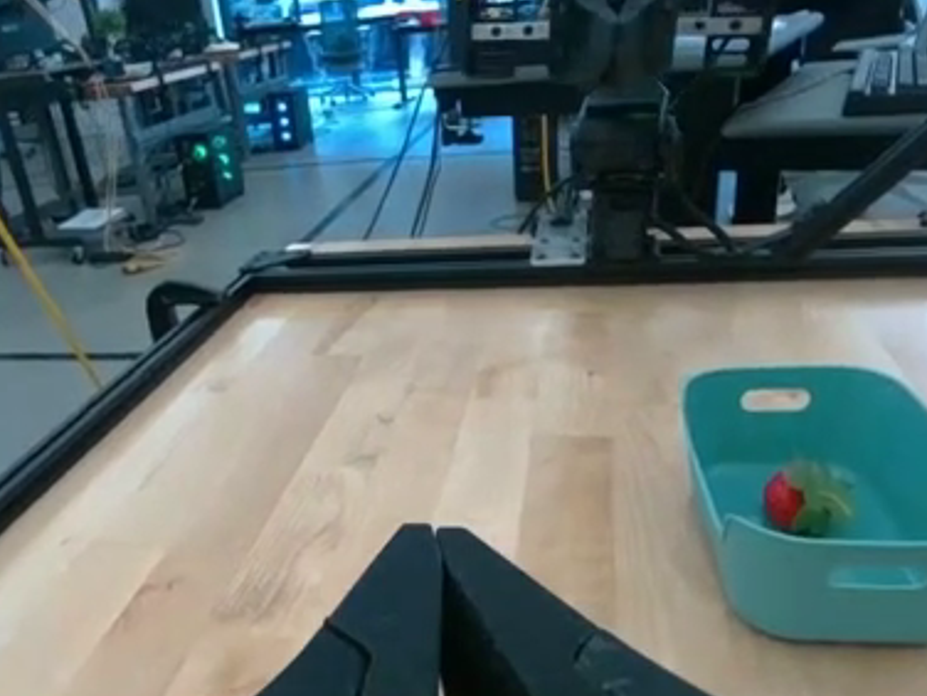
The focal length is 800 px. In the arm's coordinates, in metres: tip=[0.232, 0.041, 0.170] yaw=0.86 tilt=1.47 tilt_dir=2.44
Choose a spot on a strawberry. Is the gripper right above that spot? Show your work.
Strawberry: at (802, 492)
Spot straight below the gripper: below the image
Offset right in the image ≈ 0.181 m
Offset up in the image ≈ 0.237 m
Image right, in the arm's axes = (cos(yaw), sin(yaw)) = (cos(0.86), sin(0.86)) = (0.652, 0.758)
Image up, in the arm's axes = (-sin(yaw), cos(yaw)) = (-0.758, 0.652)
Move = offset right · image right + offset up · image up = 0.181 · (0.652, 0.758) + 0.237 · (-0.758, 0.652) = (-0.062, 0.292) m
New position = tip + move = (0.232, 0.041) + (-0.062, 0.292) = (0.170, 0.333) m
Length of the move = √((-0.062)² + 0.292²) = 0.299 m
Lined up (within 0.02 m)? 0.299 ≥ 0.02, so no
